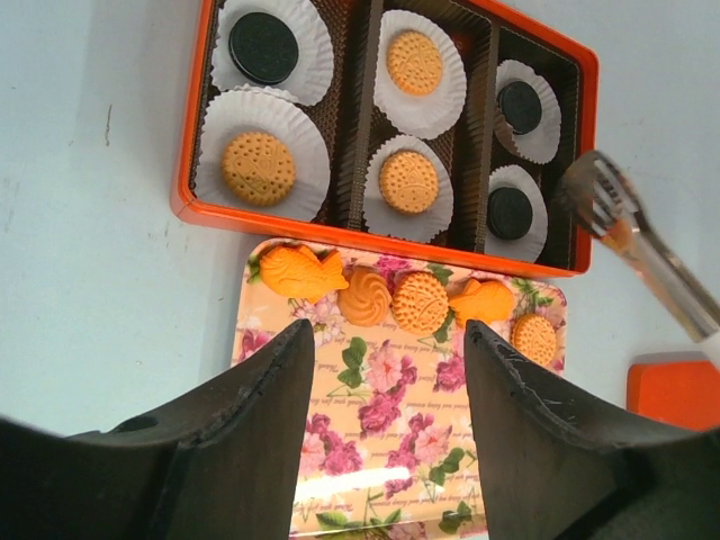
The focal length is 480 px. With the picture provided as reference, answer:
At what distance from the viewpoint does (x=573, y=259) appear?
40.4 centimetres

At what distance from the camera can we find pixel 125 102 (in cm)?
30.2

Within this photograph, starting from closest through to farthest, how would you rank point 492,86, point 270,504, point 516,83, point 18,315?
point 270,504 → point 18,315 → point 492,86 → point 516,83

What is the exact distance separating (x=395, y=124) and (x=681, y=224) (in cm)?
40.0

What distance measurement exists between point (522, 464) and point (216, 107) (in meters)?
0.29

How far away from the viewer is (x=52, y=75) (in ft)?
0.94

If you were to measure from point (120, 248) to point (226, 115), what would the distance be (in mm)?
104

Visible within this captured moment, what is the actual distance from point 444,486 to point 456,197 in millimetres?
234

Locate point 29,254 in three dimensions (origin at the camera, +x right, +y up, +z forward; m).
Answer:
(-0.182, 0.008, 0.279)

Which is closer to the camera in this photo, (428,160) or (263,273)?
(263,273)

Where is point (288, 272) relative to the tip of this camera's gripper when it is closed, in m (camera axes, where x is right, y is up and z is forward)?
(-0.055, 0.016, 0.170)

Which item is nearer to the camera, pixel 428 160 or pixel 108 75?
pixel 108 75

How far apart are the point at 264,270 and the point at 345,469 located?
15.6 centimetres

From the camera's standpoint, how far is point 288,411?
11.1cm

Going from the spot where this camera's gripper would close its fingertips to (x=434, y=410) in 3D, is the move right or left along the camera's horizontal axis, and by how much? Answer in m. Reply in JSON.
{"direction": "right", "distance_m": 0.051}

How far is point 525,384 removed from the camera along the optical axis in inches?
3.53

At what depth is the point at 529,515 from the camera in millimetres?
75

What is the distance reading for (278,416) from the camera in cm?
10.1

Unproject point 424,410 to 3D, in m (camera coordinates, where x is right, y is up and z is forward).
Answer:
(0.051, -0.110, 0.378)

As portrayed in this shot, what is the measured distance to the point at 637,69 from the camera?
52.0 cm

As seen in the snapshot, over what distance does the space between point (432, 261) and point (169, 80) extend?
0.22 meters

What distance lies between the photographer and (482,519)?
1.297ft

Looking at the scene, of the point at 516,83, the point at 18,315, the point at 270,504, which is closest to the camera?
the point at 270,504

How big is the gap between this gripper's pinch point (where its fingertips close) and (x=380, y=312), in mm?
207

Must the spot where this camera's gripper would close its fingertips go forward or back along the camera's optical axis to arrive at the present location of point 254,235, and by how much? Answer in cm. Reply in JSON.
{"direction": "forward", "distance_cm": 18.3}

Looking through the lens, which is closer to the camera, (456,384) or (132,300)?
(132,300)

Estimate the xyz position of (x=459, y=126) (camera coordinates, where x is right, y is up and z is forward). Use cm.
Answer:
(8.2, 11.8, 39.2)
